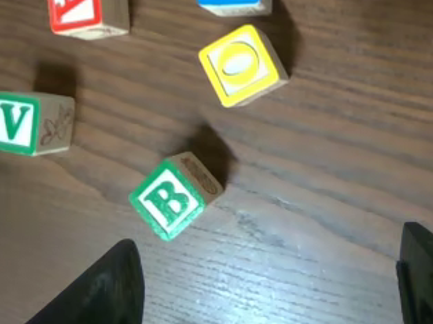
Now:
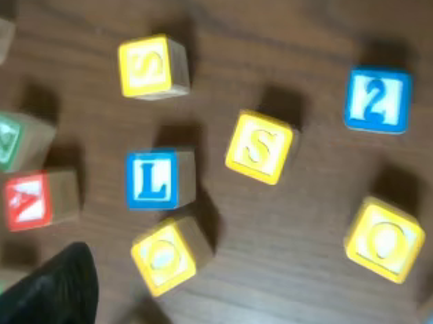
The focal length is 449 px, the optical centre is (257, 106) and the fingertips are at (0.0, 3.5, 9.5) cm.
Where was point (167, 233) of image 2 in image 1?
[245, 34]
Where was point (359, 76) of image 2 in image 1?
out of view
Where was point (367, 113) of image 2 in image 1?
out of view
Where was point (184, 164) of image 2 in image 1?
out of view
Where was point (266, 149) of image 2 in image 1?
out of view
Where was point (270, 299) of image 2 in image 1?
[353, 129]
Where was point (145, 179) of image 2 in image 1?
out of view
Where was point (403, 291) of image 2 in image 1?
out of view
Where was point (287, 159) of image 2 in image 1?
out of view
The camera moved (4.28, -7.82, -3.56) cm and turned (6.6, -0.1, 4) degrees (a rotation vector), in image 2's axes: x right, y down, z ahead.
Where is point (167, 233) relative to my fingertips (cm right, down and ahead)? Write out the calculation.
Match in image 1: (245, 34)
Lens distortion: small
Corrected for the turn = (245, 34) rotated by (-6.6, 0.1, -4) degrees = (243, 87)
Shift in y = 87 − 233 = -146 px
Pixels from centre = 87 − 106 = -19 px
Depth = (focal length × move down − pixels from centre × move ahead) / shift = (449 × (-7.82) − (-19) × (-3.56)) / (-146) = (-3511.18 − 67.64) / (-146) = -3578.82 / (-146) = 24.5 cm
Right of the camera = (x − centre x) × depth / focal length = (167 − 257) × 24.5 / 449 = -4.9 cm
Down from the camera = (y − centre y) × depth / focal length = (233 − 106) × 24.5 / 449 = 6.9 cm
From the fingertips = (right, down, depth) − fingertips = (-4.9, 6.9, 24.5) − (0.0, 3.5, 9.5) = (-4.9, 3.4, 15.0) cm
Between the fingers? no
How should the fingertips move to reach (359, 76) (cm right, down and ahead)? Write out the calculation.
Match in image 1: out of view, so can't triangulate
Depth ≈ 22.8 cm
Right of the camera = (x − centre x) × depth / focal length = (359 − 257) × 22.8 / 449 = 5.2 cm
Down from the camera = (y − centre y) × depth / focal length = (76 − 106) × 22.8 / 449 = -1.5 cm
From the fingertips = (right, down, depth) − fingertips = (5.2, -1.5, 22.8) − (0.0, 3.5, 9.5) = (5.2, -5.0, 13.3) cm
Between the fingers? no
